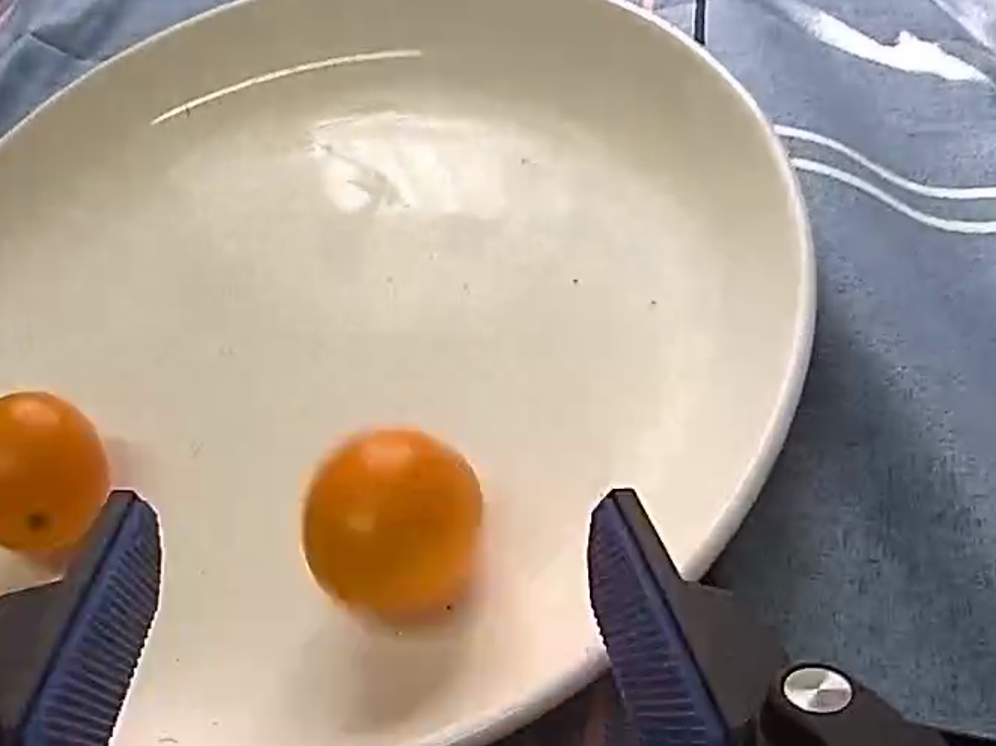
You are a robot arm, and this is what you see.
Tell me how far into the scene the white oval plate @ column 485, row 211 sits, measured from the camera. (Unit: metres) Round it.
about 0.25 metres
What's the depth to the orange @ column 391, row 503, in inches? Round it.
about 7 inches
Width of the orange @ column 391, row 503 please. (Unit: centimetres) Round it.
about 3 centimetres
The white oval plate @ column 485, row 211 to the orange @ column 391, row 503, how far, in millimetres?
about 106 millimetres
